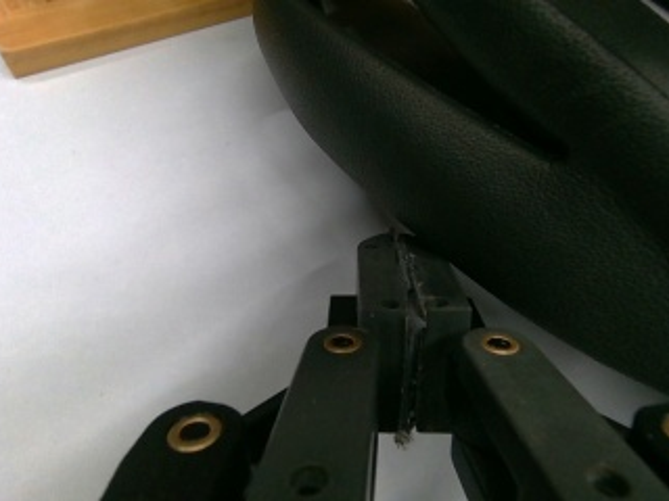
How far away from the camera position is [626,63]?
0.208 ft

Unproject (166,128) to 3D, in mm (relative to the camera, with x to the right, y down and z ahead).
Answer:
(-56, -41, 154)

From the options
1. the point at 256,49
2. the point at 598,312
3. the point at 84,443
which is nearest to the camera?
the point at 598,312

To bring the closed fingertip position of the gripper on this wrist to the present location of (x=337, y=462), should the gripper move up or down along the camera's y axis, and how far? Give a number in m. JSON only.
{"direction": "down", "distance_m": 0.017}

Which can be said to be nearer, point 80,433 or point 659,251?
point 659,251

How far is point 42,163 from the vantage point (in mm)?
143

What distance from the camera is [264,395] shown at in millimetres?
117

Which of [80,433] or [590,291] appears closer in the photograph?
[590,291]

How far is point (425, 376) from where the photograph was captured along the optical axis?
80 millimetres

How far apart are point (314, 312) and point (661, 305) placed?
0.082m

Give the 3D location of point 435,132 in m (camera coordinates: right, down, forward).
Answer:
(0.018, -0.021, 0.081)

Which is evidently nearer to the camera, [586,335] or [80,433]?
[586,335]

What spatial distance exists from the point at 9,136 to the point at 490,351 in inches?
6.14

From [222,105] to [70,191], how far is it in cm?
5.6

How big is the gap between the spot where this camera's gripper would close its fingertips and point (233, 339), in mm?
46

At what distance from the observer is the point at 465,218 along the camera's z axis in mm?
83

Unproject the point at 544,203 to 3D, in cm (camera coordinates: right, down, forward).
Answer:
(3.5, -0.8, 7.4)

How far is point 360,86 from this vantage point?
86mm

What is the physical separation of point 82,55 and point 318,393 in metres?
0.159

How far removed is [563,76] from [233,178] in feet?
0.340

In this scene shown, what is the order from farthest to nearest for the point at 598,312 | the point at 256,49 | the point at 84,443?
1. the point at 256,49
2. the point at 84,443
3. the point at 598,312

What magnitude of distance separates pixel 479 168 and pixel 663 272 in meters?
0.042

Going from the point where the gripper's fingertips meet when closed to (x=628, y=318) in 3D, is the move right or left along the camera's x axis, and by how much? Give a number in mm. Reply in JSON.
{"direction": "right", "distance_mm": 35}

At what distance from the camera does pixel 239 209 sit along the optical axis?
0.141 meters

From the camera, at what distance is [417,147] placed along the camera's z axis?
0.083 m

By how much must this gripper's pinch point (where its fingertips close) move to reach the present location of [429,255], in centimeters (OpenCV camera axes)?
(0.4, -0.6, -2.0)

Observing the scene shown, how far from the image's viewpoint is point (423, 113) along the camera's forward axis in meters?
0.081
